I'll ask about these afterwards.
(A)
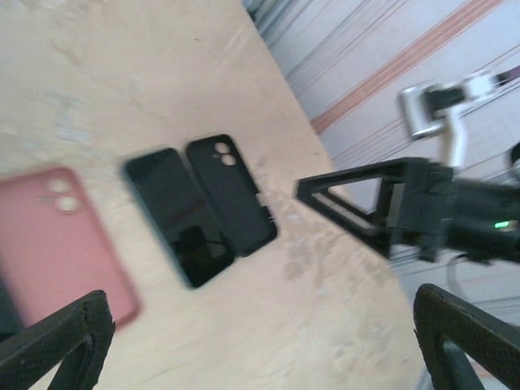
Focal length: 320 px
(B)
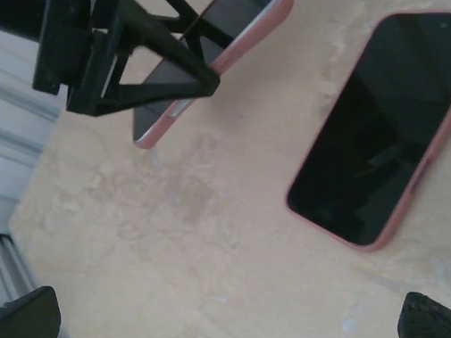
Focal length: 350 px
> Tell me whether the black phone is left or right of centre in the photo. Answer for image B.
right
